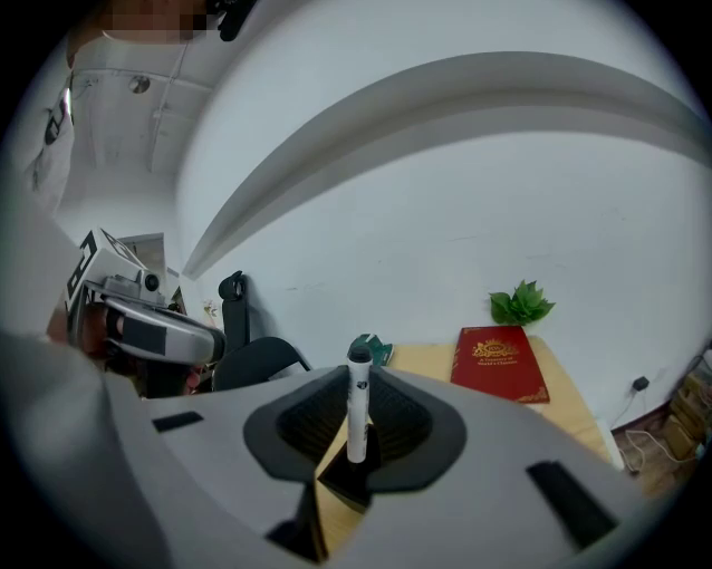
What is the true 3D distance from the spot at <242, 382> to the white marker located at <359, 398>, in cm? 78.1 centimetres or so.
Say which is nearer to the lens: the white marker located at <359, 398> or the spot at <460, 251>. The white marker located at <359, 398> is nearer the lens.
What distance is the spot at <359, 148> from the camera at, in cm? Close to 48.6 centimetres.
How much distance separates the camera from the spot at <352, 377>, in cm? Maybe 10.7 centimetres.
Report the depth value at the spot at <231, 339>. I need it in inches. Approximately 36.4 inches.
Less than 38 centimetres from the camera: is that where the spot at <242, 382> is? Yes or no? no
